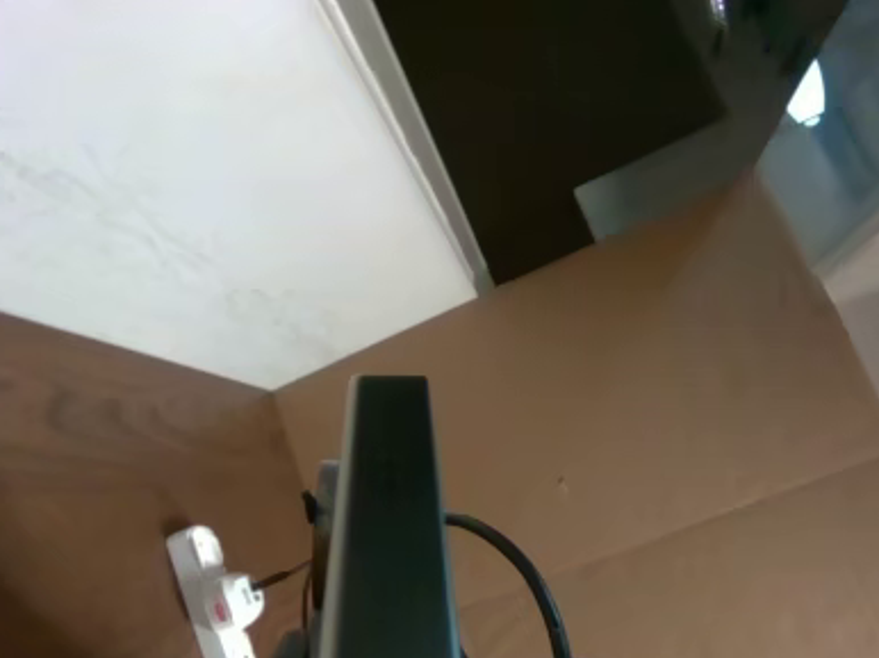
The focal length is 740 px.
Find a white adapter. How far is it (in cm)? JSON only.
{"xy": [219, 597], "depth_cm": 70.0}
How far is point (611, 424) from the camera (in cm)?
102.1
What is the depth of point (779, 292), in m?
0.959
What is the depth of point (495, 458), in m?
1.069
